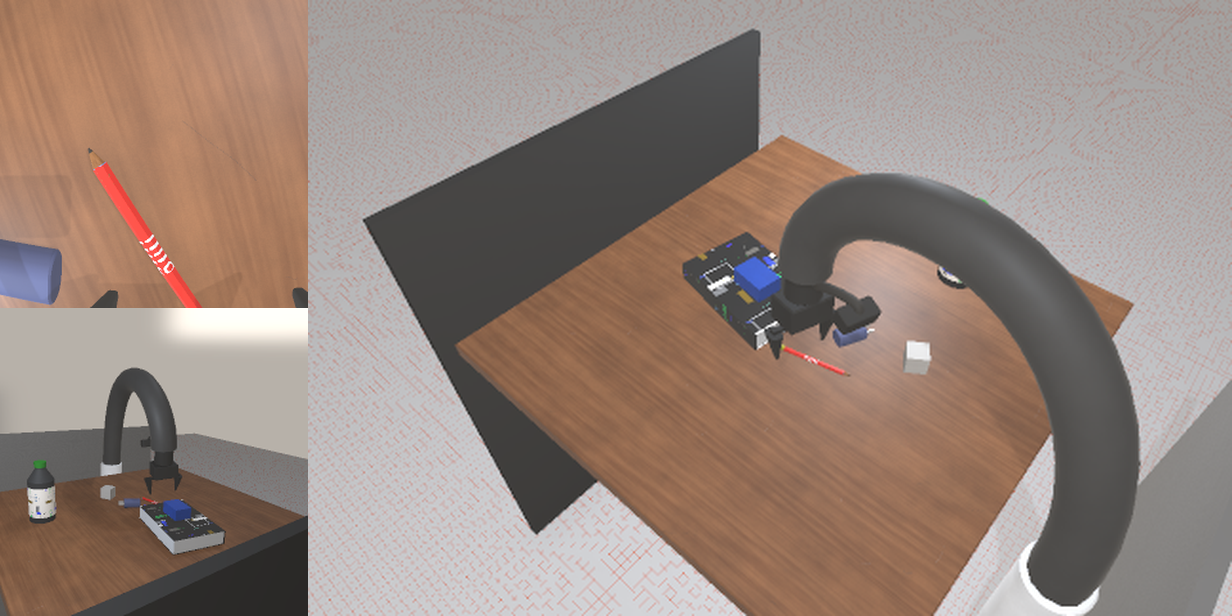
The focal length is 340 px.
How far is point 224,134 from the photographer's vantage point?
163mm

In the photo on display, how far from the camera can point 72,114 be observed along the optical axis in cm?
16.2

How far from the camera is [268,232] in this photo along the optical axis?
17.0 cm

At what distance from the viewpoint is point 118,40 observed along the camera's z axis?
0.513 ft

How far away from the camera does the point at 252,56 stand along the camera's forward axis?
15.7cm

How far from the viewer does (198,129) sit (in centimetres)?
16.2

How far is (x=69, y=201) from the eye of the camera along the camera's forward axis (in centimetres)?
16.8

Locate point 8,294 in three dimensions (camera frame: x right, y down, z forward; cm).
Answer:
(-7.5, 6.9, 15.0)

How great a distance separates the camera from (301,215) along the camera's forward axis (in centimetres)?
16.8

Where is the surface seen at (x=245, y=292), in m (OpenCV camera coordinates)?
(0.052, 0.078, 0.175)

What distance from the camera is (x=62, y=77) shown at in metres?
0.159
